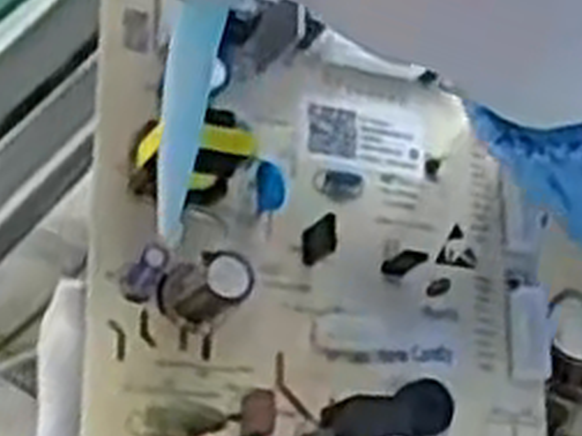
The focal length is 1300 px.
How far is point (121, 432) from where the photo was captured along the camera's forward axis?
0.797 ft

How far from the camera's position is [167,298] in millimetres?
254

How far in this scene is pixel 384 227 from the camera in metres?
0.28

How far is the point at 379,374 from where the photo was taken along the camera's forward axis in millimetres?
267

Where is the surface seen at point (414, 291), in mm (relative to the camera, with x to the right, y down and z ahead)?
(26, 16, 276)

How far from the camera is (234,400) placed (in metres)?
0.25

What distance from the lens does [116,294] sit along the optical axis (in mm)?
250

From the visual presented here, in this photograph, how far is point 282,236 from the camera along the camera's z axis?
0.881ft

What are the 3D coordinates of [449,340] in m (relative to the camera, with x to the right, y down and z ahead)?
(0.034, 0.026, 0.276)

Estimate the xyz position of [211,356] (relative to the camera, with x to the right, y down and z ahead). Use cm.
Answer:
(-1.5, 2.7, 25.5)

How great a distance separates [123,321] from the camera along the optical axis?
249 millimetres

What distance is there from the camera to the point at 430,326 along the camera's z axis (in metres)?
0.28
